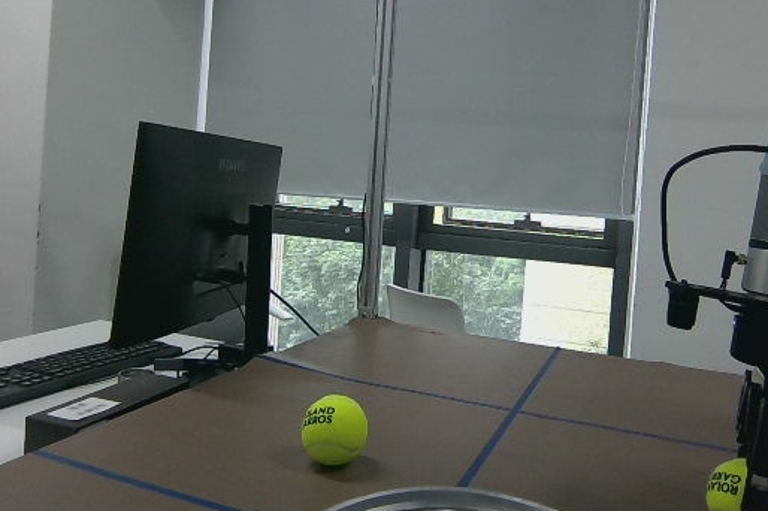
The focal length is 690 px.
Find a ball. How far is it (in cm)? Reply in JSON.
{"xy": [335, 420], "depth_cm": 68.8}
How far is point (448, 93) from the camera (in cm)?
255.5
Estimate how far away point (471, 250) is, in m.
2.838
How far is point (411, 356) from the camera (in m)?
1.135
